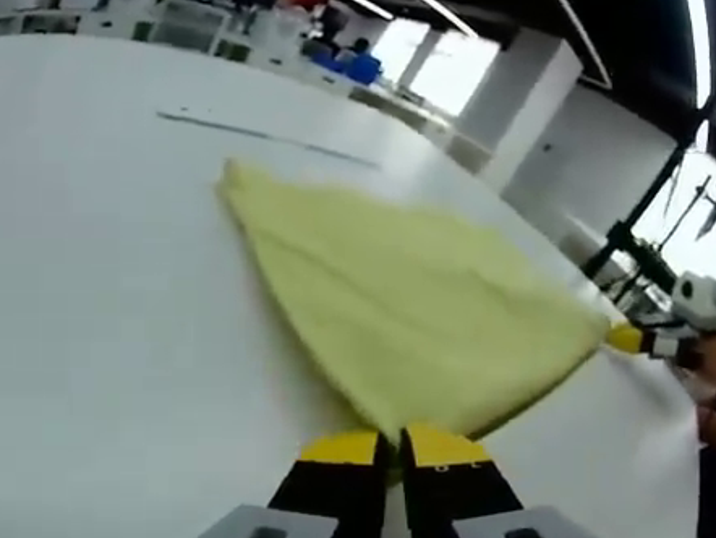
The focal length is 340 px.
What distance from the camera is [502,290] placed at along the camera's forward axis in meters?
0.267

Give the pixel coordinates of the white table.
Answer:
[39, 323]

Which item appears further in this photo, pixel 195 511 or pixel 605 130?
pixel 605 130

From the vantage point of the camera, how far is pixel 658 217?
120.42 inches

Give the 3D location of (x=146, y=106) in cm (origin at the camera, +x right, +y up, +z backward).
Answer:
(-22.7, 17.1, -28.3)

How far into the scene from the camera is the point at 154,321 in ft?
0.394

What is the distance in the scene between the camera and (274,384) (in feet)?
0.409

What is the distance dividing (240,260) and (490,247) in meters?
0.270

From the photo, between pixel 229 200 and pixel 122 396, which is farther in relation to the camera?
pixel 229 200

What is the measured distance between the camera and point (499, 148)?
380.0 cm

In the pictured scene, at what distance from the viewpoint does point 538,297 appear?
0.292m

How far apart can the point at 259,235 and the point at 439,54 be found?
628.6 cm

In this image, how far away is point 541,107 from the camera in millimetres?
3586

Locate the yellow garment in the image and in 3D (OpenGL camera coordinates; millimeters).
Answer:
[413,298], at (33, -18, -201)

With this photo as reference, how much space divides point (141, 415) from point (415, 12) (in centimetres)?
729.4

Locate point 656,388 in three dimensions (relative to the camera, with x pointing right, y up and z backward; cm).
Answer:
(40.3, -16.0, -31.5)

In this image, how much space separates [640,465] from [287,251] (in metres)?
0.308

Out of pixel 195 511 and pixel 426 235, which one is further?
pixel 426 235

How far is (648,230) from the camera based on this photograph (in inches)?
124.88
